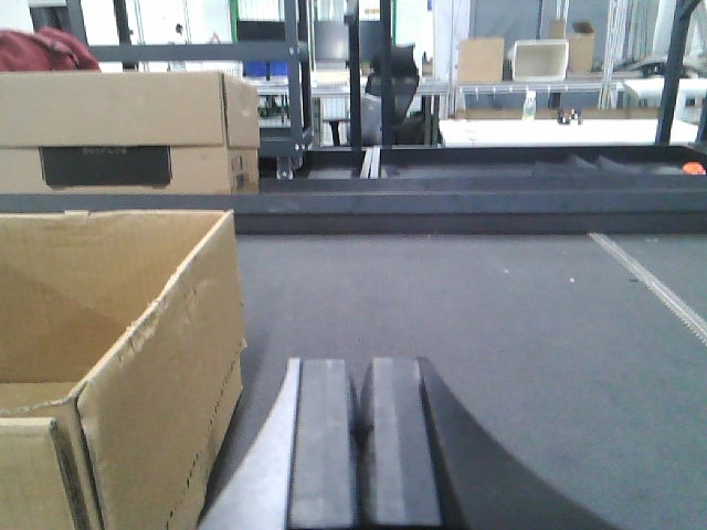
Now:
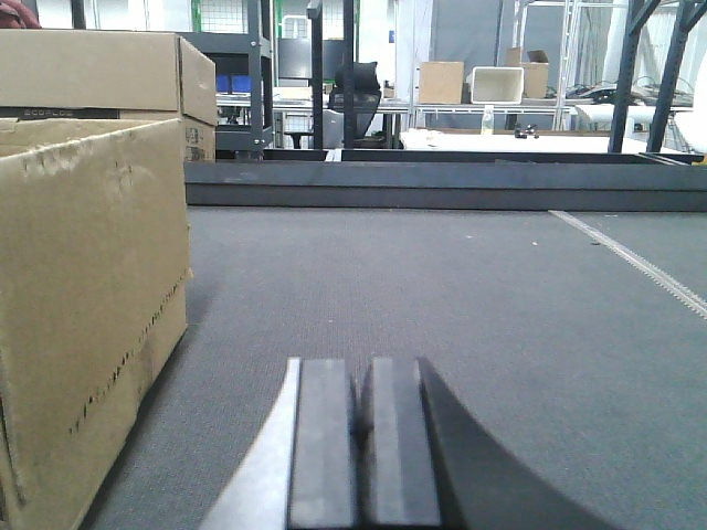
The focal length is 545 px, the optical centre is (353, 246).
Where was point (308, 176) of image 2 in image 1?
[348, 206]
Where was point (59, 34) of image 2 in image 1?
[110, 77]
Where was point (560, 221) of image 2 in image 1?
[599, 249]
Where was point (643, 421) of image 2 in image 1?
[665, 507]
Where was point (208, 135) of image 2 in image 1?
[251, 158]
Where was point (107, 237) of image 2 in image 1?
[179, 367]
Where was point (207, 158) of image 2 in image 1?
[251, 180]
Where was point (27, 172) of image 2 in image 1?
[122, 363]
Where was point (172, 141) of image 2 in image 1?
[228, 240]
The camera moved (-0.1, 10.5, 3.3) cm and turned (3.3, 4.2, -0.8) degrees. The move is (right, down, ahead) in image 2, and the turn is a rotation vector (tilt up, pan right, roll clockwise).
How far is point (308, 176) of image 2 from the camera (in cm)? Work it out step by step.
In image 1: (348, 206)
Lens distortion: small
Corrected for the turn = (348, 206) rotated by (-3.3, -4.2, 0.8) degrees = (308, 237)
Parallax in y = 237 - 176 = 61 px
Pixels from centre = 237 - 246 = -9 px
Depth = (focal length * move down - pixels from centre * move ahead) / parallax = (545 * 10.5 - (-9) * 3.3) / 61 = (5722.5 - (-29.7)) / 61 = 5752.2 / 61 = 94.3 cm
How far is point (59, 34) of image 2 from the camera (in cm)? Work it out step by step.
In image 1: (110, 77)
Lens distortion: small
Corrected for the turn = (110, 77) rotated by (-3.3, -4.2, 0.8) degrees = (67, 102)
Parallax in y = 102 - 34 = 68 px
Pixels from centre = 102 - 246 = -144 px
Depth = (focal length * move down - pixels from centre * move ahead) / parallax = (545 * 10.5 - (-144) * 3.3) / 68 = (5722.5 - (-475.2)) / 68 = 6197.7 / 68 = 91.1 cm
